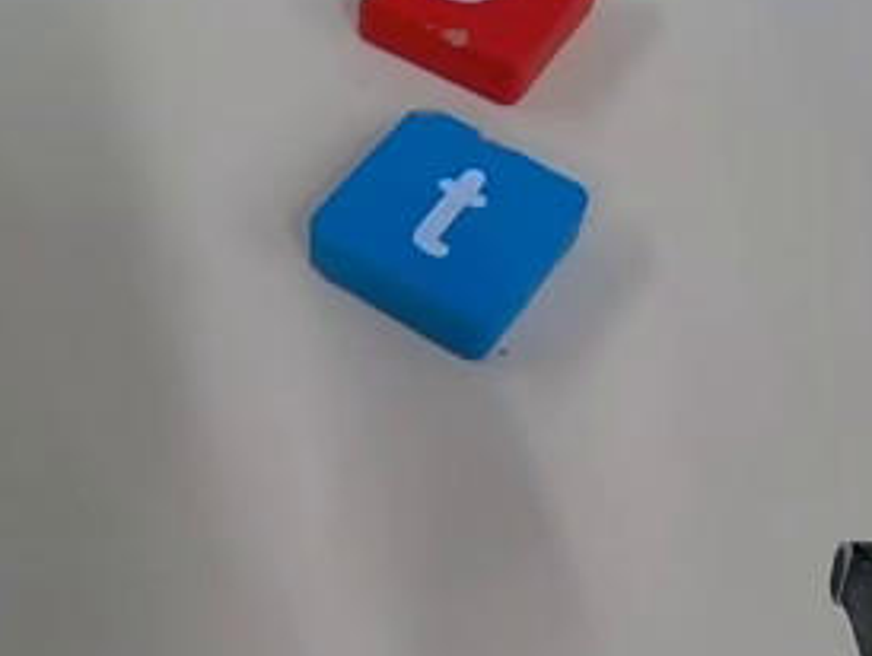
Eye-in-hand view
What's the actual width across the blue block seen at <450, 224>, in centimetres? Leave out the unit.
3.4
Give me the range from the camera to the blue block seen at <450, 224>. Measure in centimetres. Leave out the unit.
18.7
